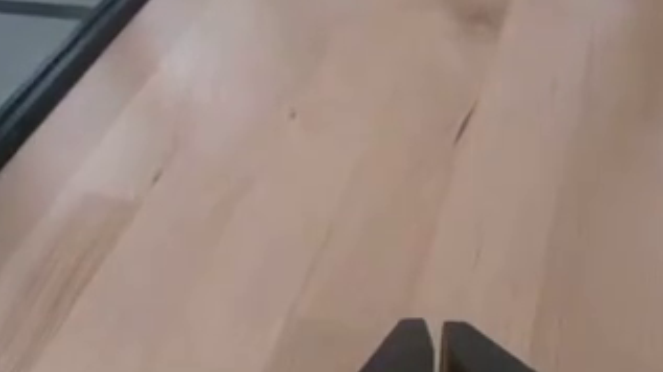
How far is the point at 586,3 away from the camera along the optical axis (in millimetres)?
393

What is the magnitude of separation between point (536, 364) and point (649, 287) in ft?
0.187

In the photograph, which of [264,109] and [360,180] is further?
[264,109]

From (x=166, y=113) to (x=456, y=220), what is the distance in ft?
0.578

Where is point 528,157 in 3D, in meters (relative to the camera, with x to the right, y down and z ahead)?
(0.091, -0.013, 0.314)

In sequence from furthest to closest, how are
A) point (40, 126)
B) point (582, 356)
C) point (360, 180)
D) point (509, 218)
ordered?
point (40, 126)
point (360, 180)
point (509, 218)
point (582, 356)

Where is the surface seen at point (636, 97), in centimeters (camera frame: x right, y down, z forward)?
(15.0, -4.3, 33.1)

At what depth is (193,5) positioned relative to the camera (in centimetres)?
45.9

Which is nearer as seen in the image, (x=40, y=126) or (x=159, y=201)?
(x=159, y=201)

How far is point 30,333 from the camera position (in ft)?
0.943

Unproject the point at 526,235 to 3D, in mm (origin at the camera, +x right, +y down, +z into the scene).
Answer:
(82, 21, 282)

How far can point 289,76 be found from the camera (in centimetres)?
38.8

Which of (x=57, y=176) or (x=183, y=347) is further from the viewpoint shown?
(x=57, y=176)

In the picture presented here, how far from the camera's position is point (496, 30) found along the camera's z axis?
1.276 feet

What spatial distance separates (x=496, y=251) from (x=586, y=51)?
14.6 centimetres

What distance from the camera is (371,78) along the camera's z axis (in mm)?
375

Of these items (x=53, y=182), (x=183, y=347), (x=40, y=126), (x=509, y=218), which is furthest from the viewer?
(x=40, y=126)

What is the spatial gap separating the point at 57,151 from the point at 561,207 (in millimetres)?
259

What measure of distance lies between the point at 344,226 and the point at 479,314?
0.075 m

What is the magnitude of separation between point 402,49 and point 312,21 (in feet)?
0.213

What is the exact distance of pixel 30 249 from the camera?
0.323 metres

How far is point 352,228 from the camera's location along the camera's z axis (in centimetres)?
30.0

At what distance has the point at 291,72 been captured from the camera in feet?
1.279
